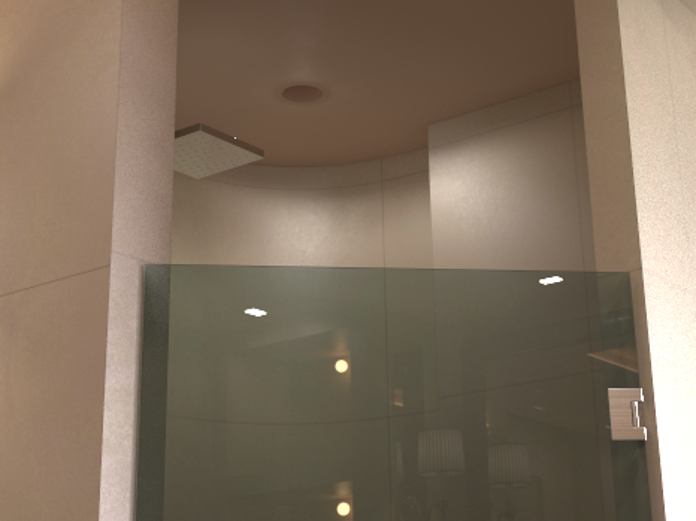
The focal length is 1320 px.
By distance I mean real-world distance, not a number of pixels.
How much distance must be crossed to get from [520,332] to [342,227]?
2.42 m

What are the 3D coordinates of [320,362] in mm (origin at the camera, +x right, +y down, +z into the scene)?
(-116, 437, 5763)

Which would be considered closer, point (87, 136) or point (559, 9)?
point (87, 136)

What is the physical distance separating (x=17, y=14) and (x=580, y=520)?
12.5 ft

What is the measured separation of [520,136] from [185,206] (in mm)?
883

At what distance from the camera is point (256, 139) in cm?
341

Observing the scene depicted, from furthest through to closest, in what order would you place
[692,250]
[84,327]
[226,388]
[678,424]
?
[226,388], [692,250], [678,424], [84,327]

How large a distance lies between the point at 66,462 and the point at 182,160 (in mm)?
983

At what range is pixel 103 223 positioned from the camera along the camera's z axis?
2032mm

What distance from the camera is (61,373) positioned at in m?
2.01

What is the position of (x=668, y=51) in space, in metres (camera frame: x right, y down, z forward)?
(0.60, -0.39, 2.45)

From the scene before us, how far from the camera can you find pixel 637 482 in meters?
5.18

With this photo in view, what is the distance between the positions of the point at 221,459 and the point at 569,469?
1.44 m

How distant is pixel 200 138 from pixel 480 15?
2.10 ft

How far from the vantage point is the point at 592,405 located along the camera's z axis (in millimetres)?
5659

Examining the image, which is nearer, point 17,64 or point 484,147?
point 17,64

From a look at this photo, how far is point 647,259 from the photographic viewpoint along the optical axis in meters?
2.17

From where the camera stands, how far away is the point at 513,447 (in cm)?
559

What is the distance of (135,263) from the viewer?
6.70 feet

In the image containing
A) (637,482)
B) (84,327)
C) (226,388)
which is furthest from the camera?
(226,388)

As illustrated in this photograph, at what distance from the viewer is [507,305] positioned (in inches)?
230

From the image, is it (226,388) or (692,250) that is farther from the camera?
(226,388)

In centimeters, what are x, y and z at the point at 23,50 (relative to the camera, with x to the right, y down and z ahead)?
(-55, -36, 227)
